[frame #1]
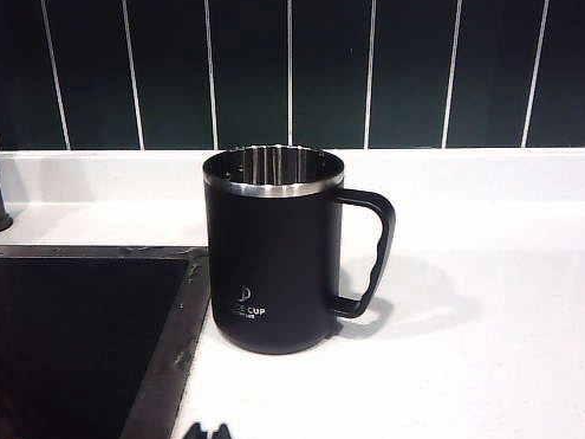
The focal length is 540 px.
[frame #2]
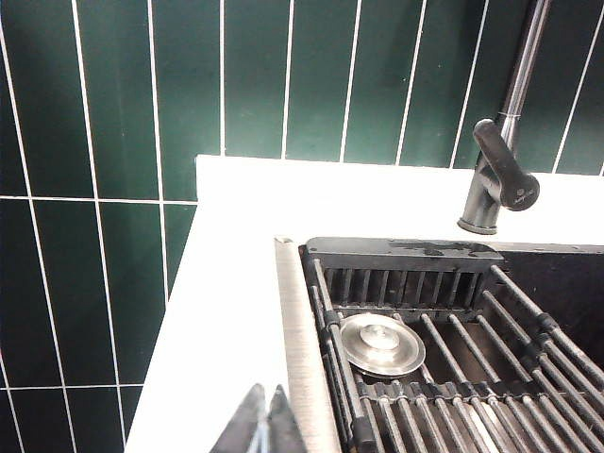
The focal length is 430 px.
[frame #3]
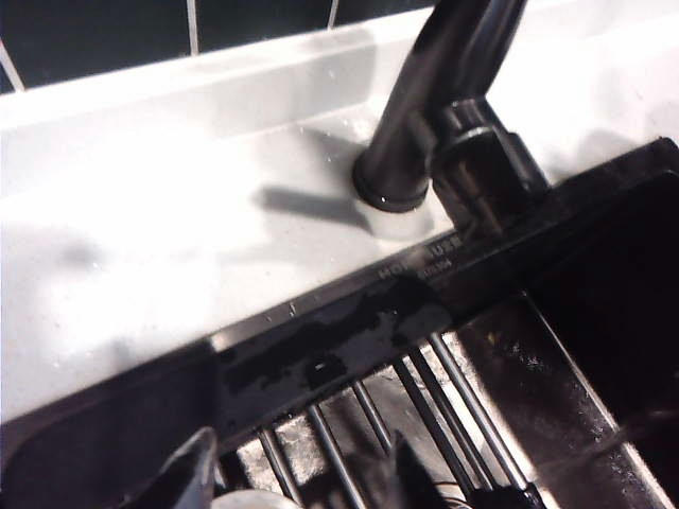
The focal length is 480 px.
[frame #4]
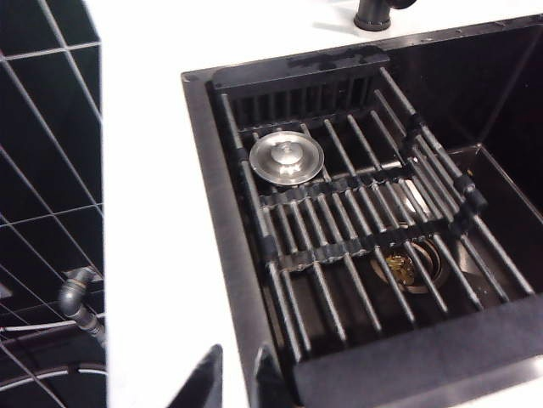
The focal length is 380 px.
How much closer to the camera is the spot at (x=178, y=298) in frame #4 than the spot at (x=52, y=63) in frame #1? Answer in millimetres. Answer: 240
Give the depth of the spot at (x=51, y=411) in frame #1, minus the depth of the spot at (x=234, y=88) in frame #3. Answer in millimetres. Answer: 233
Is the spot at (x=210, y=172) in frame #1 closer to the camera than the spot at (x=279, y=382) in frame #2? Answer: No.
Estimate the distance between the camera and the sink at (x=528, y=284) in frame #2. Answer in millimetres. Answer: 502
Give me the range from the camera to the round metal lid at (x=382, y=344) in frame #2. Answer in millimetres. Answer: 394
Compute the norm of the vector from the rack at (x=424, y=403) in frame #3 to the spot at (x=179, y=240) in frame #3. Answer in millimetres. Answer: 180
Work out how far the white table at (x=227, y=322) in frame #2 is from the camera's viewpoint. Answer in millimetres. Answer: 319
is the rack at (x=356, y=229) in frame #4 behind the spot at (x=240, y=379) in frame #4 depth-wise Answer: Yes.
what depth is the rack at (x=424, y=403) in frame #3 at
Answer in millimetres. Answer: 308
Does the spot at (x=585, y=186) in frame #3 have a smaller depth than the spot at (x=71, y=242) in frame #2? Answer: Yes.
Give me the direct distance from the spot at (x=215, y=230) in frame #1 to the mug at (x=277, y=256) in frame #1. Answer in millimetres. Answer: 42
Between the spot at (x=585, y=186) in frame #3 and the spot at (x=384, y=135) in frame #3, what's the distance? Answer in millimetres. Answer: 166
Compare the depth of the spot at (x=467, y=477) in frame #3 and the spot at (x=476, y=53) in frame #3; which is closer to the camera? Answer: spot at (x=476, y=53) in frame #3
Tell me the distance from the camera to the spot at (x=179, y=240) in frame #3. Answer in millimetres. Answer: 253
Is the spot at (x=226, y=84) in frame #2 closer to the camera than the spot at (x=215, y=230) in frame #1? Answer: No.
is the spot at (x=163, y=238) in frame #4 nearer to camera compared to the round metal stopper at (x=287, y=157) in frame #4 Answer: Yes.
